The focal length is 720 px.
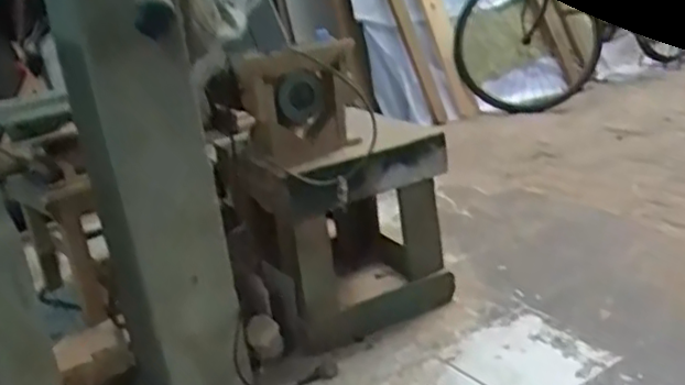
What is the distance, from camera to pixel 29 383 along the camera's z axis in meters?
1.21

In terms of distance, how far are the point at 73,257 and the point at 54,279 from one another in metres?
0.15

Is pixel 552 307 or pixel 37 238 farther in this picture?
pixel 37 238

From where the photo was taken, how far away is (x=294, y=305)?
1.77 m

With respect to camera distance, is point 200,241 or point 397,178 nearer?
point 200,241

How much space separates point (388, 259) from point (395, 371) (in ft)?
1.89

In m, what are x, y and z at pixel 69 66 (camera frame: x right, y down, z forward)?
(-0.495, -0.229, 1.300)

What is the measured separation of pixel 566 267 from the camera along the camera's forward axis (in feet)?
6.50

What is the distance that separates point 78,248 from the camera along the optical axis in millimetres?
2076

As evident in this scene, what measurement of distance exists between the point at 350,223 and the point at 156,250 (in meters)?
0.76

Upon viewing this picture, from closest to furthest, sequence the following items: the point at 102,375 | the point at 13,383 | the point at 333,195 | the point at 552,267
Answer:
1. the point at 13,383
2. the point at 333,195
3. the point at 102,375
4. the point at 552,267

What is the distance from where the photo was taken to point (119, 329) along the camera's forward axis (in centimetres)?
179.2

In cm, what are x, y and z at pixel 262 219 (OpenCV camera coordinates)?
(-19.3, 6.5, 173.5)

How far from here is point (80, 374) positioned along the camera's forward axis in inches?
65.83

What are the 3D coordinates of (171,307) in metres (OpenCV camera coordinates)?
(-0.328, 0.220, 1.372)

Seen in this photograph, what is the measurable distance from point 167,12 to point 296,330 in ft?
2.67

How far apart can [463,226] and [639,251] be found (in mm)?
534

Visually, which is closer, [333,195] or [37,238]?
[333,195]

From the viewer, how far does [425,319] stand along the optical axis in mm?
1749

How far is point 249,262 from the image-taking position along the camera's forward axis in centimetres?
175.0

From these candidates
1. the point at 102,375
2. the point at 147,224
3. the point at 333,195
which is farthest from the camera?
the point at 102,375

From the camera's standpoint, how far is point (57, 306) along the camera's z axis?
212.2 cm

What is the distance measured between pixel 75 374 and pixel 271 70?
0.83 m
